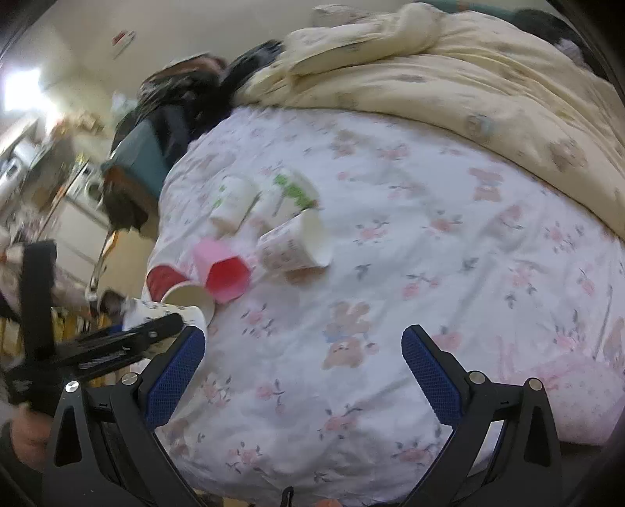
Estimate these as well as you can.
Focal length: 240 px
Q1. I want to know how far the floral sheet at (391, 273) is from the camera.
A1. 25.8cm.

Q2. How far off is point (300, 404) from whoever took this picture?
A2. 21.6cm.

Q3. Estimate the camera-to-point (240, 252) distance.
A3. 36.4cm.

